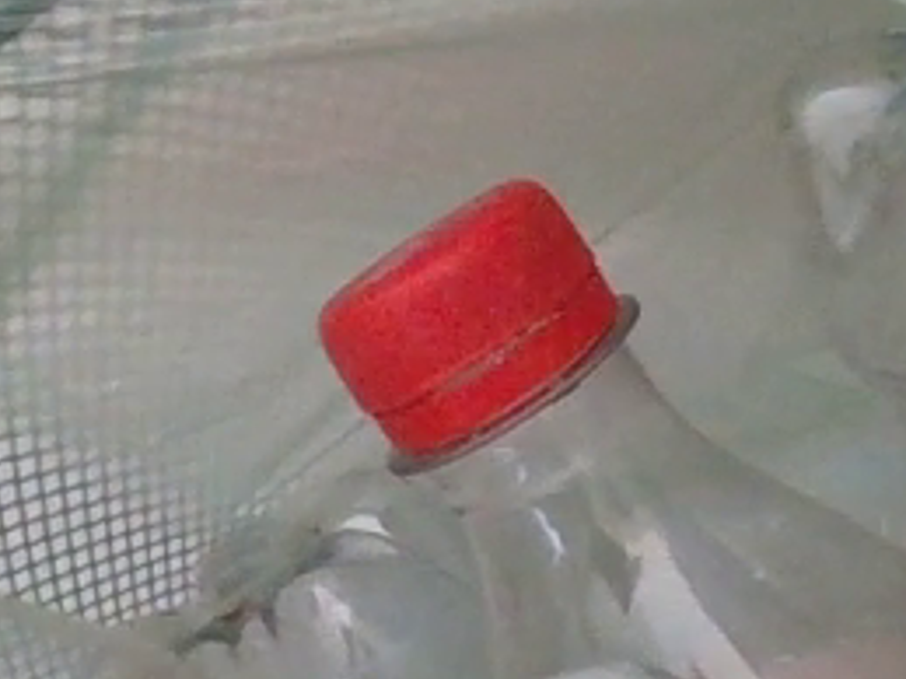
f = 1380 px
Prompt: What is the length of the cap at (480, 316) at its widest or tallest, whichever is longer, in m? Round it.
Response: It's 0.03 metres long.

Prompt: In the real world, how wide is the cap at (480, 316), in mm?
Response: Looks like 20 millimetres.

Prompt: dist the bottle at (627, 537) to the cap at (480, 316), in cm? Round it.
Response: Looks like 3 centimetres.

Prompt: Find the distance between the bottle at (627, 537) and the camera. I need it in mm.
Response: Depth: 145 millimetres.

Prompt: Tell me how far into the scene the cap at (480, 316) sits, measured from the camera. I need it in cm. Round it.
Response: Around 14 centimetres.

